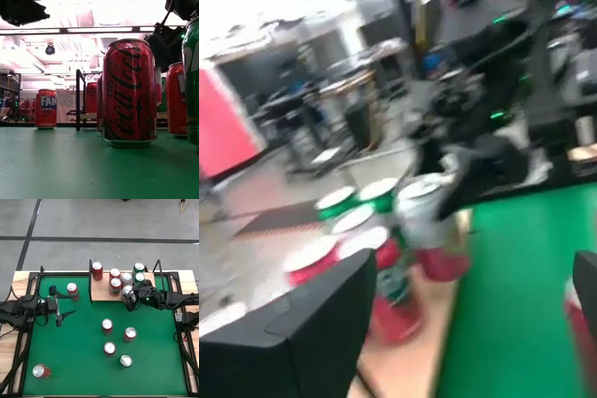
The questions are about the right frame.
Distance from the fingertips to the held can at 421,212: 27.8cm.
